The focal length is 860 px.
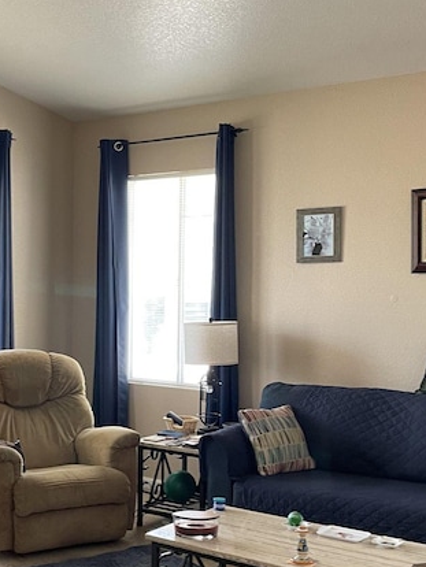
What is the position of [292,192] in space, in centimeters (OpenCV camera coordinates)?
(48, -55, 538)

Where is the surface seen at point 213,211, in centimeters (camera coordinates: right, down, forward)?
(-1, -46, 570)

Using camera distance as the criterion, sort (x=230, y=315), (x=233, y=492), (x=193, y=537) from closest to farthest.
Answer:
(x=193, y=537)
(x=233, y=492)
(x=230, y=315)

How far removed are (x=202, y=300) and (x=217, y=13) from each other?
6.36ft

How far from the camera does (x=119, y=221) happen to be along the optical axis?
5934mm

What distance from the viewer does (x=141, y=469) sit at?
4.99 meters

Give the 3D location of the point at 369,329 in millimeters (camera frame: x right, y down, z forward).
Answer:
(890, 269, 5080)

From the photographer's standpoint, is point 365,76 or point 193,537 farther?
point 365,76

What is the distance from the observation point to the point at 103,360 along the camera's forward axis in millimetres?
5866

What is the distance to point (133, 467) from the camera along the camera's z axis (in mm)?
4834

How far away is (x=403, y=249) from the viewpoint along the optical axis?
499 centimetres

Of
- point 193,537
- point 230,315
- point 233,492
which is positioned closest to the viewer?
point 193,537

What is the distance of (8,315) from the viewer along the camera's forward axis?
562cm

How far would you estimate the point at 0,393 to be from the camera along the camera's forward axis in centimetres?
494

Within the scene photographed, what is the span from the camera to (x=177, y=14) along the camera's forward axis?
4557 millimetres

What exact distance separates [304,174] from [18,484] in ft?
8.19

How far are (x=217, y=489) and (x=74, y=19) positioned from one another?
2.63 metres

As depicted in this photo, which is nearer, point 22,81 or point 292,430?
point 292,430

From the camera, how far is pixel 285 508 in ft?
13.9

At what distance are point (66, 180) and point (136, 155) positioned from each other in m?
0.64

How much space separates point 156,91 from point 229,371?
185 cm

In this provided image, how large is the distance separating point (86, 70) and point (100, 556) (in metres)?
2.92

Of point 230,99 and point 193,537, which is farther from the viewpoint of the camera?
point 230,99
